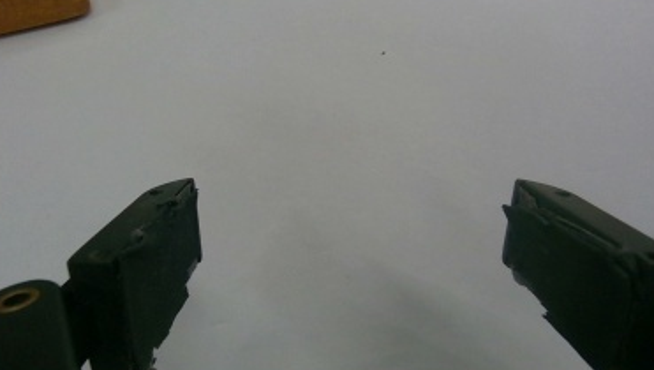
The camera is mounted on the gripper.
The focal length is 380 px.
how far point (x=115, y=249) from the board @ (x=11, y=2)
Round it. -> About 0.17 metres, straight-line.
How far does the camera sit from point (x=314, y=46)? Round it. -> Estimated at 0.19 metres.
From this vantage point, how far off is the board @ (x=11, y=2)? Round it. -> About 0.16 metres from the camera.
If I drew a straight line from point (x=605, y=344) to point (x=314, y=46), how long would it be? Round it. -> About 0.17 metres apart.
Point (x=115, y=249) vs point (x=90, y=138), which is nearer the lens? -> It looks like point (x=115, y=249) is nearer.
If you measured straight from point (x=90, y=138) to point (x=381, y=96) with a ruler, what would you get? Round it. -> I get 0.12 metres.
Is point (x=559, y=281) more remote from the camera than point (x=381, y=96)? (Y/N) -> N
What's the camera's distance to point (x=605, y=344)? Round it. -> Looks like 0.07 metres.
